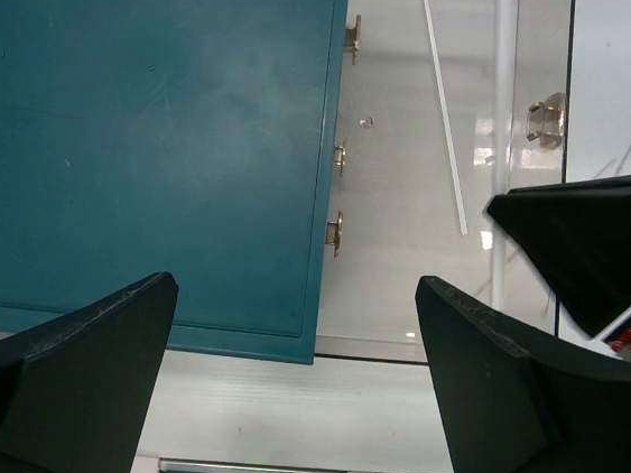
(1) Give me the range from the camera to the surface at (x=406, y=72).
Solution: 19.3 inches
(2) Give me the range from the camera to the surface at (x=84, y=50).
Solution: 10.3 inches
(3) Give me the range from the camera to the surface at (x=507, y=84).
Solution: 19.2 inches
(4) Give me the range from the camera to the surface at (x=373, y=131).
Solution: 19.2 inches
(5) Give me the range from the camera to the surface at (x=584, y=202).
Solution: 7.2 inches
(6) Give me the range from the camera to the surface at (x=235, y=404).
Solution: 18.7 inches
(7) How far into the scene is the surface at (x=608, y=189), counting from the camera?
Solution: 7.1 inches
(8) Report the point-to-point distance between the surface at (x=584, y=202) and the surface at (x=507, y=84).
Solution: 14.0 inches
